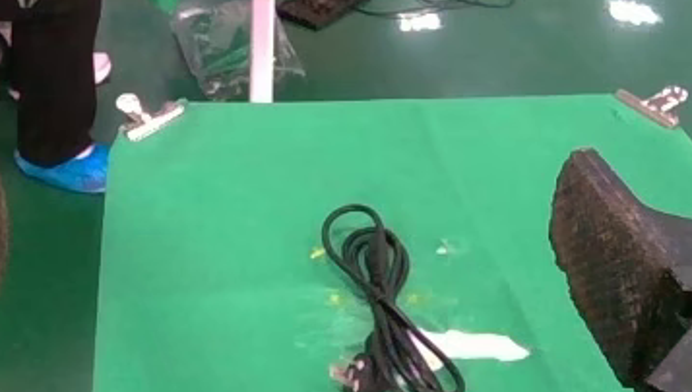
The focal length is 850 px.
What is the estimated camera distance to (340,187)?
0.753m

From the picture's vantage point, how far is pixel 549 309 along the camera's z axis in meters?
0.673

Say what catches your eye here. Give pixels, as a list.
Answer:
- power cord [392, 305]

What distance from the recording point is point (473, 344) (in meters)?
0.637

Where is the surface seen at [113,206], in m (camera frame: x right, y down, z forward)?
(-0.200, 0.009, 0.707)

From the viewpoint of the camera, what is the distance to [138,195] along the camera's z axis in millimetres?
719

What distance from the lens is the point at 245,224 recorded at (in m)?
0.707

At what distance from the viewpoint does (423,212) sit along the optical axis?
741 mm

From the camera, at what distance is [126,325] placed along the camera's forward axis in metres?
0.613

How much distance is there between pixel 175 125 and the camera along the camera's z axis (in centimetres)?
79.6
